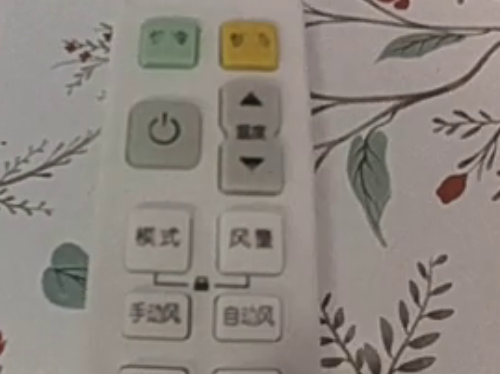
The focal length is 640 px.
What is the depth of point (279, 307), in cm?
9.2
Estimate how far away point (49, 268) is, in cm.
18.1
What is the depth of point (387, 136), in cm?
17.6
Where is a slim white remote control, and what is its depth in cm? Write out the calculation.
Location: (203, 209)
Opposite edges: (95, 218), (314, 229)
Size in pixels = √((314 − 95)² + (229 − 218)²) = 219 px
True size ≈ 3.4 cm
Depth = focal length × true size / size in pixels = 640 × 3.4 / 219 = 9.9 cm
